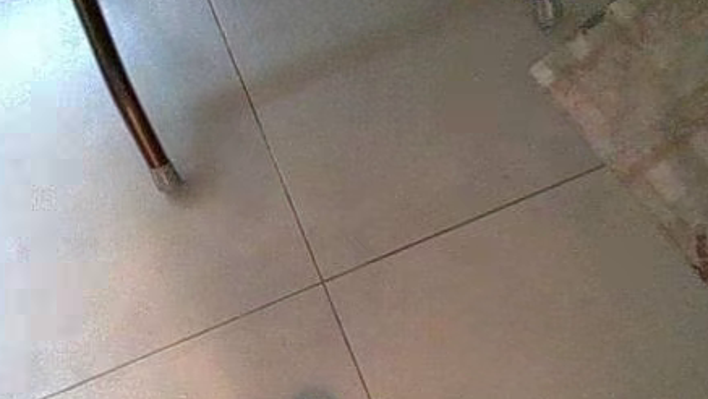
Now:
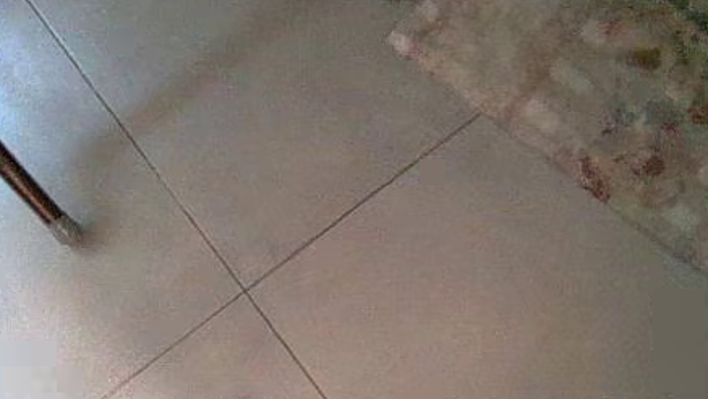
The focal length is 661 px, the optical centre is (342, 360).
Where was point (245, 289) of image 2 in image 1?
[323, 280]
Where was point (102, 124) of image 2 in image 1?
[228, 83]
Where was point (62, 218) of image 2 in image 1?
[166, 165]
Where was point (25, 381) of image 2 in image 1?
[89, 314]
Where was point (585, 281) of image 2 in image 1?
[667, 361]
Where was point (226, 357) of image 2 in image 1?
[287, 342]
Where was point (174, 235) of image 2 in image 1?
[268, 210]
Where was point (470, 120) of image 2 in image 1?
[593, 169]
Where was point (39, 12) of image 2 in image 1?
out of view
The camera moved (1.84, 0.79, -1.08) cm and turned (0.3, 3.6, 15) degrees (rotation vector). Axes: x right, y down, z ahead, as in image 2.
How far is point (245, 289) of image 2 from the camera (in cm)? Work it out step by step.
In image 1: (323, 280)
Lens distortion: small
With the camera's turn undone = (323, 280) rotated by (-0.3, -3.6, -15) degrees = (262, 296)
Shift in x = 262 - 245 = 17 px
Pixels from centre = 262 - 342 = -80 px
Depth = (focal length * move right - pixels from centre * move ahead) / shift = (661 * 1.84 - (-80) * (-1.08)) / 17 = (1216.24 - 86.4) / 17 = 1129.84 / 17 = 66.5 cm
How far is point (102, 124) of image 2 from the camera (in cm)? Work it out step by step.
In image 1: (228, 83)
Lens distortion: small
With the camera's turn undone = (228, 83) rotated by (-0.3, -3.6, -15) degrees = (117, 127)
Shift in x = 117 - 102 = 15 px
Pixels from centre = 117 - 342 = -225 px
Depth = (focal length * move right - pixels from centre * move ahead) / shift = (661 * 1.84 - (-225) * (-1.08)) / 15 = (1216.24 - 243) / 15 = 973.24 / 15 = 64.9 cm
